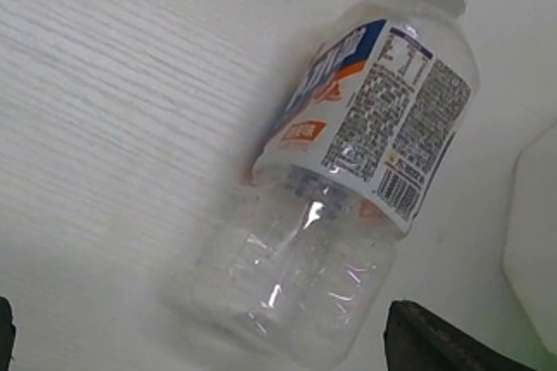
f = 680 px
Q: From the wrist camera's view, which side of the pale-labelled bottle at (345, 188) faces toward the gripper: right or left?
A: Left.
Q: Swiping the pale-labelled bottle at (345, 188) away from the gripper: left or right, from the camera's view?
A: Right.
